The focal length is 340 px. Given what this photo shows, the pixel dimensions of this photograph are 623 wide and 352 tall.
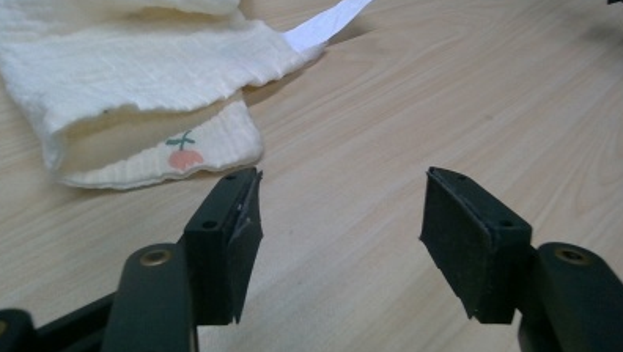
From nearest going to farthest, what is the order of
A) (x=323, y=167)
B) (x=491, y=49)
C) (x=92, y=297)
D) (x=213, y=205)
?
(x=213, y=205) → (x=92, y=297) → (x=323, y=167) → (x=491, y=49)

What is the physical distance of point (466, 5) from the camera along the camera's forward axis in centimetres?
35.2

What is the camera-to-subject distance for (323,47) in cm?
25.5

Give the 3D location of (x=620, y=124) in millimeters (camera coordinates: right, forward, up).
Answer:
(246, 270, 41)

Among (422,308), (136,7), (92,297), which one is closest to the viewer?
(92,297)

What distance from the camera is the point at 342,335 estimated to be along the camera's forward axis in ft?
0.469

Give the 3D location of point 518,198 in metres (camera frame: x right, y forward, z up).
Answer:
(0.124, 0.205, -0.014)

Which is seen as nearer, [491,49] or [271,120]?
[271,120]

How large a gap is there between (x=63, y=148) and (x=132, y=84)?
60mm

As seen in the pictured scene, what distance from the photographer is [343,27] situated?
0.282m

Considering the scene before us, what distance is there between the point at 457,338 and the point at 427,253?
0.130 feet

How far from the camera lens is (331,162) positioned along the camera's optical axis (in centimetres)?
19.5

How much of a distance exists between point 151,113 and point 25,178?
0.208ft

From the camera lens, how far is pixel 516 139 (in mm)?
237

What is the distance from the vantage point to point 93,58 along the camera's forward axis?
204mm

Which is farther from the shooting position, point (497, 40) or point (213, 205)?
point (497, 40)

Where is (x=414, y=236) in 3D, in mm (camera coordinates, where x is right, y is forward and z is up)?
(53, 177, -31)

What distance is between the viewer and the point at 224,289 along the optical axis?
0.072m

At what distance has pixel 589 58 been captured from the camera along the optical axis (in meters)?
0.329

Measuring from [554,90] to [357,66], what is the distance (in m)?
0.172

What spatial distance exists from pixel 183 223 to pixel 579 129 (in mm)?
287

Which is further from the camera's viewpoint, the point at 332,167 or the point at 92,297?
the point at 332,167

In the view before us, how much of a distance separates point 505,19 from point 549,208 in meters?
0.238
